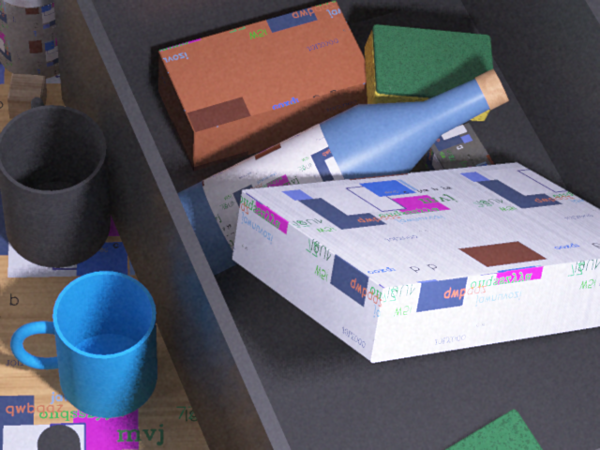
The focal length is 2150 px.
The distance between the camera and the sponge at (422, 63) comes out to 6 ft.
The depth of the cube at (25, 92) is 6 ft.
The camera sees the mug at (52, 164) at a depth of 6 ft.
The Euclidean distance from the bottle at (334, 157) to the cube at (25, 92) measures 1 ft.
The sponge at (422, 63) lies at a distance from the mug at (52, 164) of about 1 ft.
